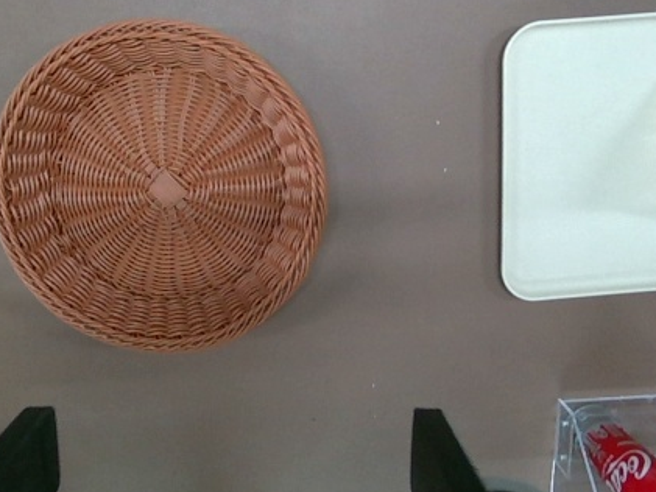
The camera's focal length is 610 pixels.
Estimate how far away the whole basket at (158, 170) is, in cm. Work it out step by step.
Actual size ≈ 28.7 cm
Edge pixels: (158, 21), (158, 349)
Size in pixels = 349 - 21 = 328 px
Depth = focal length × actual size / size in pixels = 610 × 28.7 / 328 = 53.4 cm
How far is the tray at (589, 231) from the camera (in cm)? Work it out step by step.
Actual size ≈ 26.4 cm
Edge pixels: (640, 14), (640, 290)
Size in pixels = 290 - 14 = 276 px
Depth = focal length × actual size / size in pixels = 610 × 26.4 / 276 = 58.3 cm
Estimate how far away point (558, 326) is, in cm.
61.3
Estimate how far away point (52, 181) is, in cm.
56.1
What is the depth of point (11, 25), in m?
0.540
